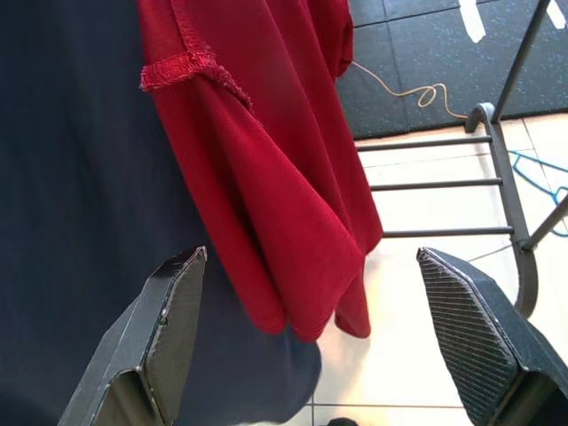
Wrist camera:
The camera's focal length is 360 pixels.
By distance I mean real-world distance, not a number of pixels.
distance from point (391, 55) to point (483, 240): 0.591 m
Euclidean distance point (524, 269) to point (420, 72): 0.598 m
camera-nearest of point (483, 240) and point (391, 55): Point (483, 240)
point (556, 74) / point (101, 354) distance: 1.197 m
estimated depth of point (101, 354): 0.070 m
